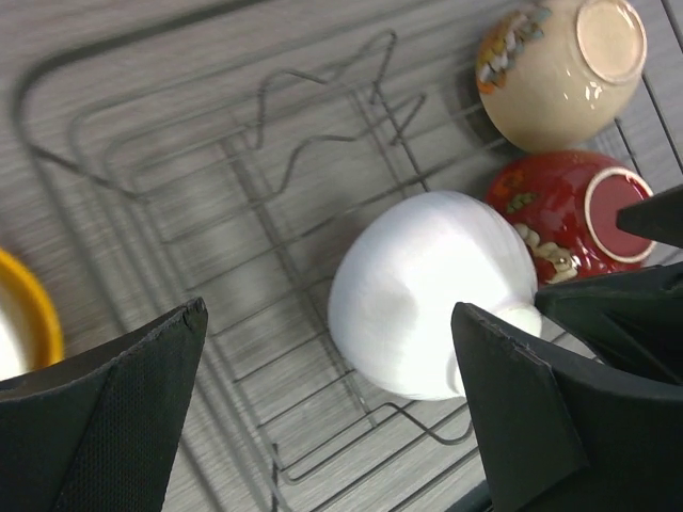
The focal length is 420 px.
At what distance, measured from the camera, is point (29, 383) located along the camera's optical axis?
76 mm

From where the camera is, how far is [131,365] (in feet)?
0.304

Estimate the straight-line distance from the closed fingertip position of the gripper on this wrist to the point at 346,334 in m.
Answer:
0.063

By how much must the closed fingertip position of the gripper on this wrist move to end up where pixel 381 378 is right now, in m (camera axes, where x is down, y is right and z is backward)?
(0.041, 0.023, -0.056)

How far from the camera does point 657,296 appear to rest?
140mm

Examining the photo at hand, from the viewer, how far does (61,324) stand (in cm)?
23.6

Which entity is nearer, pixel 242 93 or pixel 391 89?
pixel 242 93

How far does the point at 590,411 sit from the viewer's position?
0.228ft

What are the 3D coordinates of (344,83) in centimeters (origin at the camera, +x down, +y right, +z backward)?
(-12.4, 0.1, -29.6)

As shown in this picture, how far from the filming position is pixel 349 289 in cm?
20.5

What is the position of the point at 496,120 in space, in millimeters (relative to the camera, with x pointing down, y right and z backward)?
(-96, 107, -289)

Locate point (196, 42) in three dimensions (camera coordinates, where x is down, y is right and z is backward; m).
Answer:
(-0.140, -0.094, -0.269)

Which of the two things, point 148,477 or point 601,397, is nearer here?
point 601,397

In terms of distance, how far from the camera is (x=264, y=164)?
0.904ft

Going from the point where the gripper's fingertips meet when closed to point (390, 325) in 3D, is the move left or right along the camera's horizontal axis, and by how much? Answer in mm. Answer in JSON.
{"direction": "right", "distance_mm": 25}

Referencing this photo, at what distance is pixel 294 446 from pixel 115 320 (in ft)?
0.442

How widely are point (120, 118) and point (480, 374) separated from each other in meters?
0.249

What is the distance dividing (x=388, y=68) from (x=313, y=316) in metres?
0.188

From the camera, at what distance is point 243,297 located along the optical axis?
0.873 feet

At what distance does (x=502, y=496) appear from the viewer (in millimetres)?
106

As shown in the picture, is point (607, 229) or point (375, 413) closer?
point (607, 229)

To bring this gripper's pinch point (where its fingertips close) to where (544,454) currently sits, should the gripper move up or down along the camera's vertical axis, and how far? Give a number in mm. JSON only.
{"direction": "down", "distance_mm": 22}

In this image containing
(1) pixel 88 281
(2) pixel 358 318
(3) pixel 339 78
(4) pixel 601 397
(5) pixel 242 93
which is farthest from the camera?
(3) pixel 339 78

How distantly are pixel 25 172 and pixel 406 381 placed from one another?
240 mm

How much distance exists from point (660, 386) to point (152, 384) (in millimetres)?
106

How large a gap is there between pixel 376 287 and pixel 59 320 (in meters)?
0.183

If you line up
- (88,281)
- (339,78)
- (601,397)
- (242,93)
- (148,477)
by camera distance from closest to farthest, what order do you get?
(601,397), (148,477), (88,281), (242,93), (339,78)
